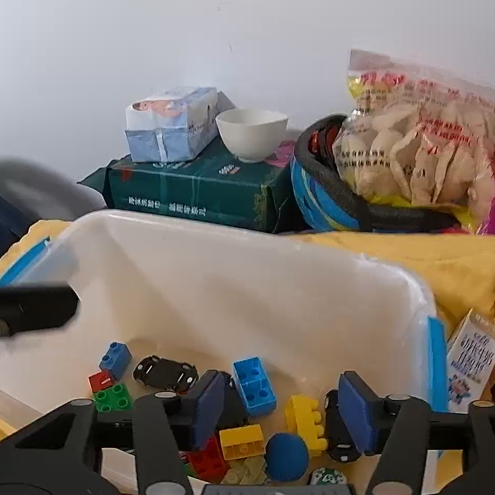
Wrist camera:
**Question:** Going by the photo, to move the milk carton at (475,355) to where the helmet is, would you go right or left?
**Answer:** left

**Question:** Moving the green box at (193,195) toward the blue ball: is that a move to the left or to the right in this view?
**Answer:** right

**Question:** If the white bowl at (251,132) were pushed to the milk carton at (475,355), would it move closer to the viewer or farther from the viewer?
**Answer:** closer

**Question:** which direction does the blue ball need to be dragged to reach the snack bag at (426,147), right or left?
**Answer:** right

**Question:** Seen from the camera, does the snack bag at (426,147) appear closer or farther than the blue ball?
**Answer:** farther

**Question:** Consider the snack bag at (426,147). Is the white plastic container at (234,241) to its right or its left in the image?
**Answer:** left

**Question:** In terms of width, is the white bowl at (251,132) smaller than 6 inches? Yes or no?
**Answer:** yes

